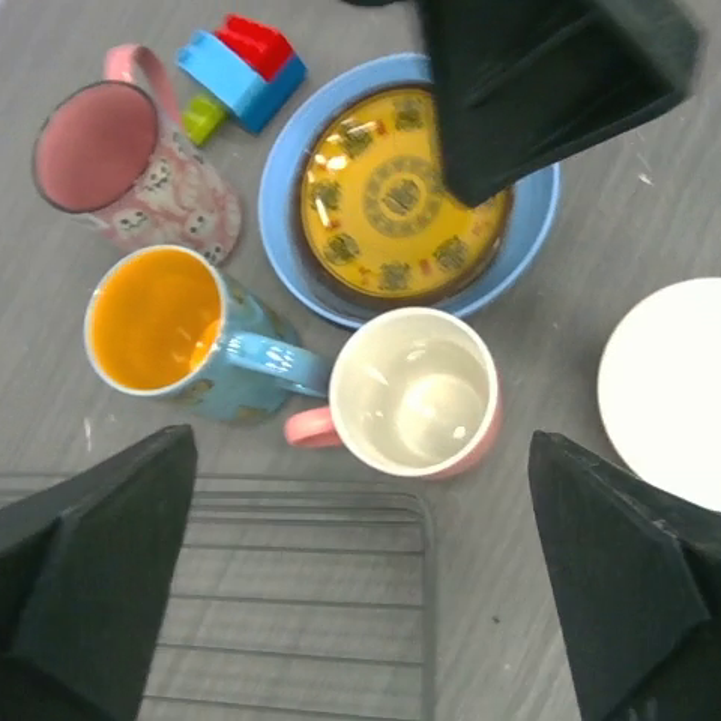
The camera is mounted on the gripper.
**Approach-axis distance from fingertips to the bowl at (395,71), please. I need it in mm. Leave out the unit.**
358

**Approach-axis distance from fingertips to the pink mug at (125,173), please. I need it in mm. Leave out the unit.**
243

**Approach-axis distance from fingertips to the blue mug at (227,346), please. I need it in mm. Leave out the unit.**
142

